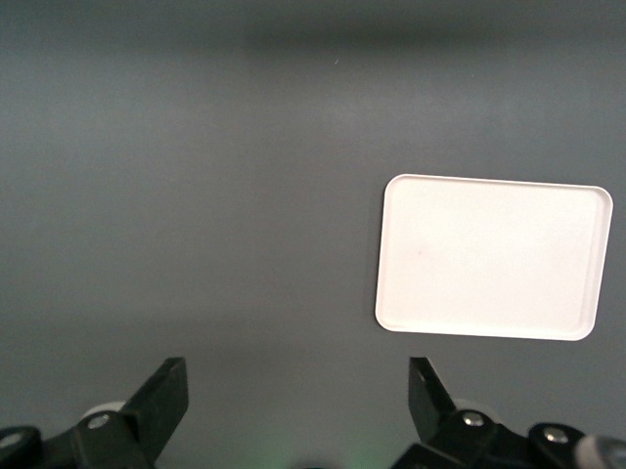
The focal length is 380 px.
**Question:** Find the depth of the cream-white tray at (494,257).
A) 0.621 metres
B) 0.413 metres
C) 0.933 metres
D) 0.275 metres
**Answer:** A)

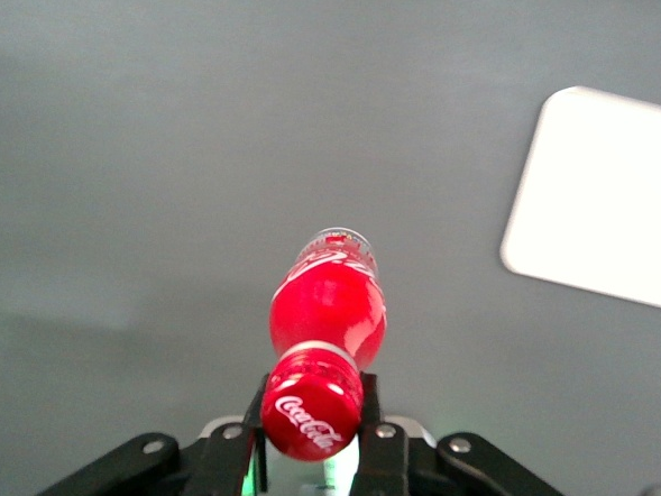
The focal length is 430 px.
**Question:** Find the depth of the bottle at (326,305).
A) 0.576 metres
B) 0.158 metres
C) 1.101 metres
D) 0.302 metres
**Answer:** B)

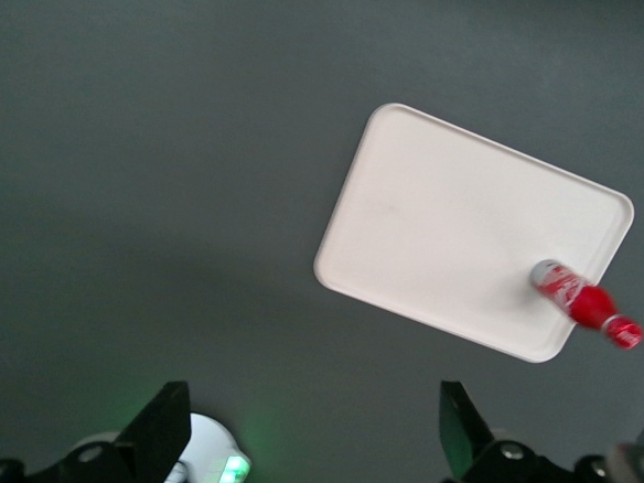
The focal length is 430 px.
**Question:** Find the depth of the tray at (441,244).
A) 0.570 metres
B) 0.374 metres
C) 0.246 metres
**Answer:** A)

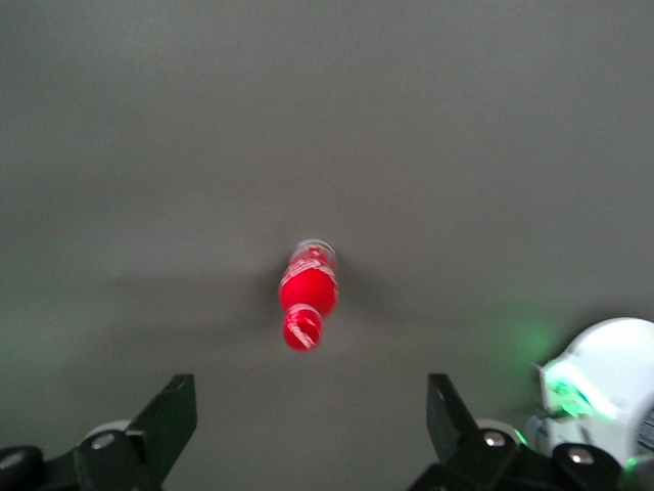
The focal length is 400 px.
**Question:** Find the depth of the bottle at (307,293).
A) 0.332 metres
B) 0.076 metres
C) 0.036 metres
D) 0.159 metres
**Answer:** A)

